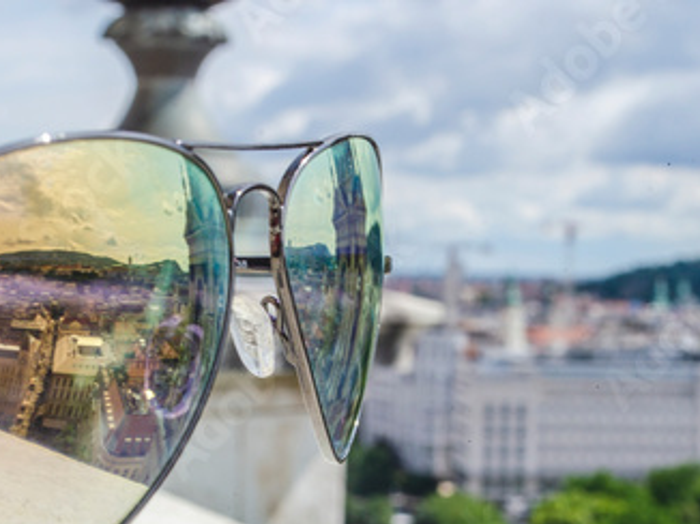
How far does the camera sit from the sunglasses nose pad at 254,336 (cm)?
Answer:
25.7 cm
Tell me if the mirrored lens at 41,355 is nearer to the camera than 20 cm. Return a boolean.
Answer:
false
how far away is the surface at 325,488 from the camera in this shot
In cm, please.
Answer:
28.9 cm
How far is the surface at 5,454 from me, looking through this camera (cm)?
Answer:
25.1 cm
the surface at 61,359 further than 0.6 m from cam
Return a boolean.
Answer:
false
